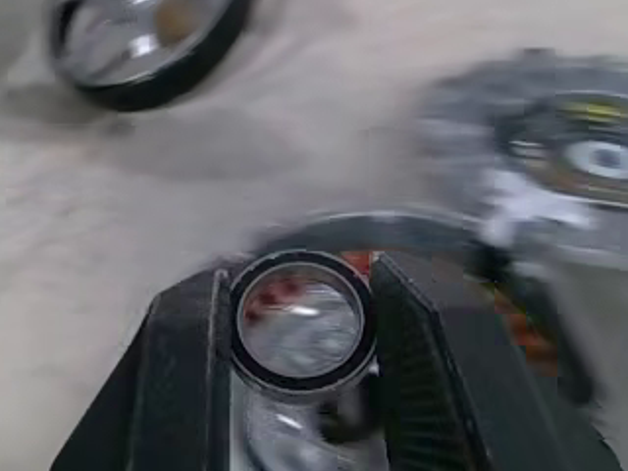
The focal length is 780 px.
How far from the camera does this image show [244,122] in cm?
25.4

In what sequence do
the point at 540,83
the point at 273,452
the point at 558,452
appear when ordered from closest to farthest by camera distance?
the point at 558,452 < the point at 273,452 < the point at 540,83

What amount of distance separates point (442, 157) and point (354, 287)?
105mm

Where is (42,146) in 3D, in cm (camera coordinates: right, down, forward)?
(-9.8, -3.2, 27.0)

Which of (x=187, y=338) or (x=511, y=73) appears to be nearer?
(x=187, y=338)

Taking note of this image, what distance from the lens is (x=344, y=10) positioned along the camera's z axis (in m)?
0.28

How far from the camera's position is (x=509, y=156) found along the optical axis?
199 millimetres

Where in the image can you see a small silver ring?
[305,322]

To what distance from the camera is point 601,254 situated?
17.3cm

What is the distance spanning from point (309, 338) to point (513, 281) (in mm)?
79

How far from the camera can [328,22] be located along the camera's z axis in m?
0.28

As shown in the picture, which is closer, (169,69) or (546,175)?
(546,175)

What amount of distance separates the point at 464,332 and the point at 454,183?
0.384 ft

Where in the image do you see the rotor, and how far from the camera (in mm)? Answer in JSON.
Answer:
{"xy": [150, 2], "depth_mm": 280}

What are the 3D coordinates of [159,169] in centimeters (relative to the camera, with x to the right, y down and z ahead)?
(-5.0, -2.2, 24.9)

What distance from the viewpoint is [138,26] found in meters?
0.27

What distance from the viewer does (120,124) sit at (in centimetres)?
26.7

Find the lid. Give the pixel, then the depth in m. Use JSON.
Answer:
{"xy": [617, 161], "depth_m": 0.193}

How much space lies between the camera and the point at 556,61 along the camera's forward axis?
0.22 metres

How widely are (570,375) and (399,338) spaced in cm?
8.4
